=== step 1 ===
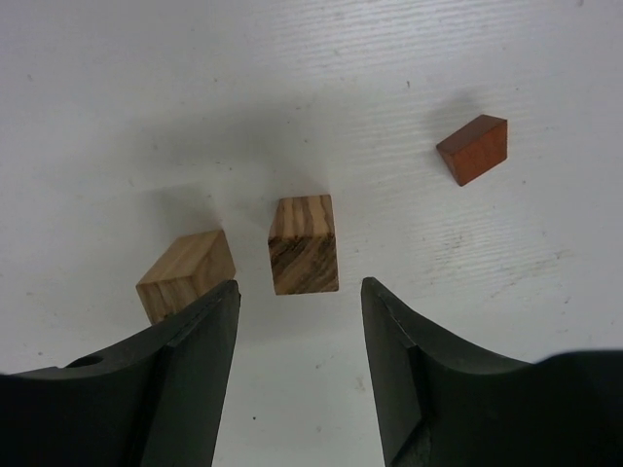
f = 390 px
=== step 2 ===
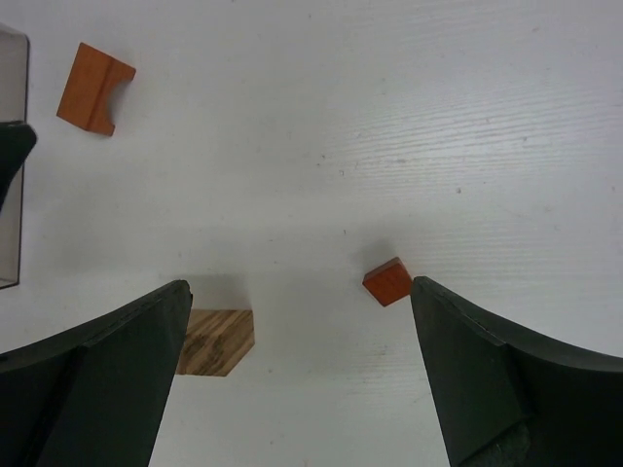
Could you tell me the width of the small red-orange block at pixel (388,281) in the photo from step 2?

3.0 centimetres

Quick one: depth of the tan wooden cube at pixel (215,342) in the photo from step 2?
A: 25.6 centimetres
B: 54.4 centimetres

A

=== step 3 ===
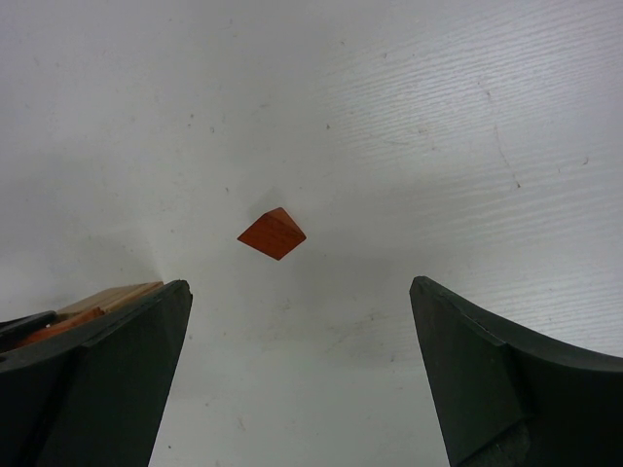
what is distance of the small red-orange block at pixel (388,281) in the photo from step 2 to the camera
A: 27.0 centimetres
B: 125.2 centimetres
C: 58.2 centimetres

A

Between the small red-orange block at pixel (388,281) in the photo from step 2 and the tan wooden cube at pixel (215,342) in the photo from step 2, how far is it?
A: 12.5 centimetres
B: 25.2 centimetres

A

